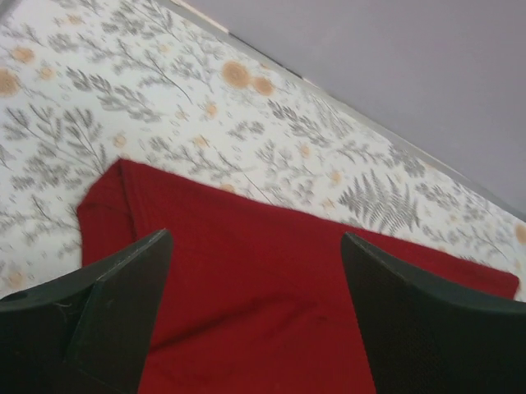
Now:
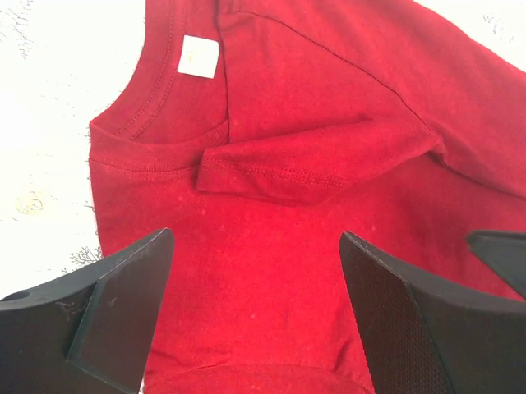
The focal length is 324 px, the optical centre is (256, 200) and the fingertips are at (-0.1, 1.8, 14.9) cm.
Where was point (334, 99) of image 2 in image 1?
[231, 293]
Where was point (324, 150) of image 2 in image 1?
[225, 339]
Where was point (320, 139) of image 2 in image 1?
[220, 331]
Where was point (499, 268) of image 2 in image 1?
out of view
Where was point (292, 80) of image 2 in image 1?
[195, 288]
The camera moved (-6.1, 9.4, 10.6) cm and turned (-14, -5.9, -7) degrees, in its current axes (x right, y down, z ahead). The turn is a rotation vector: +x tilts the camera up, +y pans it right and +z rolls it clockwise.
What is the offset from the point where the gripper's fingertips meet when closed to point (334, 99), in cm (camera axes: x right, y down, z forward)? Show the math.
Same point in image 1: (231, 293)
Lens distortion: small
Without the rotation = (231, 293) rotated by (14, 5.9, 7) degrees = (259, 210)
Disparity in y = 210 - 99 = 111 px
Pixels from centre = 210 - 200 = 10 px
Depth = (focal length · move down - pixels from centre · move ahead) / disparity = (324 · 9.4 - 10 · 10.6) / 111 = (3045.6 - 106) / 111 = 2939.6 / 111 = 26.5 cm
Right of the camera = (x - centre x) · depth / focal length = (334 - 256) · 26.5 / 324 = 6.4 cm
Down from the camera = (y - centre y) · depth / focal length = (99 - 200) · 26.5 / 324 = -8.3 cm
From the fingertips = (right, down, depth) - fingertips = (6.4, -8.3, 26.5) - (-0.1, 1.8, 14.9) = (6.5, -10.1, 11.6) cm
Is that point where the fingertips would close? no
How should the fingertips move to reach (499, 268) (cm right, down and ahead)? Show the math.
Same point in image 1: out of view, so can't triangulate
Depth ≈ 21.1 cm
Right of the camera ≈ 16.1 cm
Down from the camera ≈ 4.6 cm
From the fingertips = (right, down, depth) - fingertips = (16.1, 4.6, 21.1) - (-0.1, 1.8, 14.9) = (16.2, 2.8, 6.2) cm
Is that point where the fingertips would close? no
